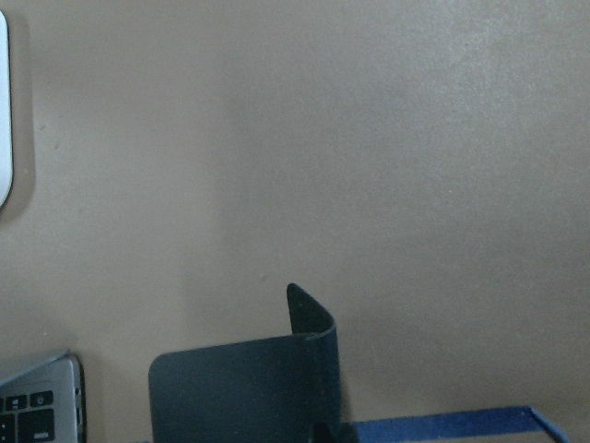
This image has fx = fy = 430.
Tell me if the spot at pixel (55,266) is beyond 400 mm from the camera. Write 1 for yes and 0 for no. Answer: 0
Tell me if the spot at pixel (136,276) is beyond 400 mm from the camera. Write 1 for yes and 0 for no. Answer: 0
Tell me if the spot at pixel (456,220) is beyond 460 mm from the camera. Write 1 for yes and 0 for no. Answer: 0
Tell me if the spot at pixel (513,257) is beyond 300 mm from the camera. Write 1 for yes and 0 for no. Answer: 0
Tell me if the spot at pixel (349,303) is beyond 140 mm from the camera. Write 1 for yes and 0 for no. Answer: 1
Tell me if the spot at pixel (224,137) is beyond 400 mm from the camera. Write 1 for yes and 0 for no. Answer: 0
